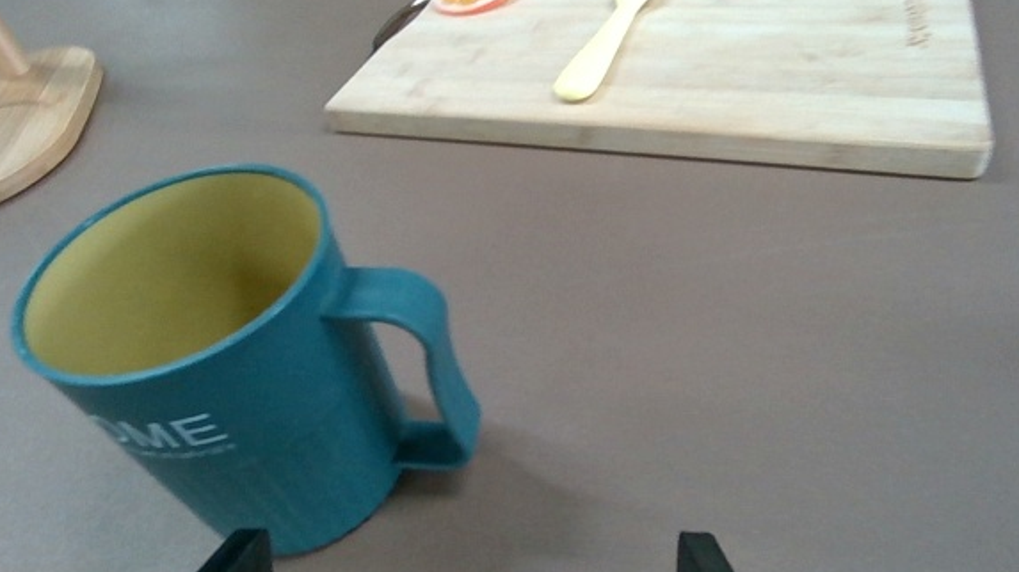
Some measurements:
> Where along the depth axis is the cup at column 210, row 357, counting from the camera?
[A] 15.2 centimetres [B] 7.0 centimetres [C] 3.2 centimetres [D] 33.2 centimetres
[A]
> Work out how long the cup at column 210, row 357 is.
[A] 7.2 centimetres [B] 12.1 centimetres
[B]
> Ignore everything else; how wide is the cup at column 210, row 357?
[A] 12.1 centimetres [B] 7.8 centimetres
[B]
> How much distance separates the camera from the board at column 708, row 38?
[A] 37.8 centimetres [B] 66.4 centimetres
[A]
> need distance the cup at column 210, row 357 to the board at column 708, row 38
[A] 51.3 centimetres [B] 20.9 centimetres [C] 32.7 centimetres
[C]
